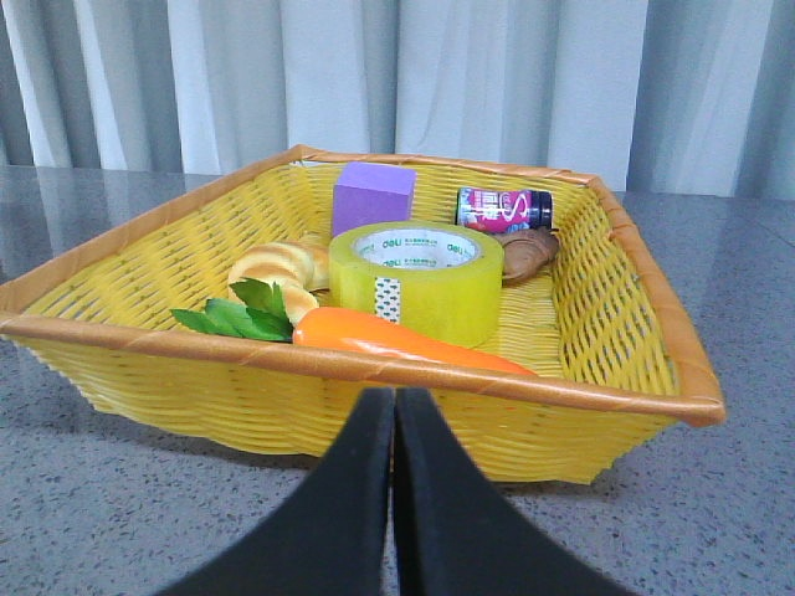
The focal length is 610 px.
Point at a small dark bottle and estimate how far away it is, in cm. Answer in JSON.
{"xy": [503, 209], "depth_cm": 50.7}
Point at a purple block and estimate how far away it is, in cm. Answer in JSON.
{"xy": [374, 198], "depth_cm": 47.2}
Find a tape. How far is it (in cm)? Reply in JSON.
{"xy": [419, 281], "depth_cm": 33.3}
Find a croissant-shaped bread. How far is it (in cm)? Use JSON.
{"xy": [280, 268], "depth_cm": 37.4}
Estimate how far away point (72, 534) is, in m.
0.243
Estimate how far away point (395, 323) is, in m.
0.325
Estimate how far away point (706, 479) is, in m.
0.280
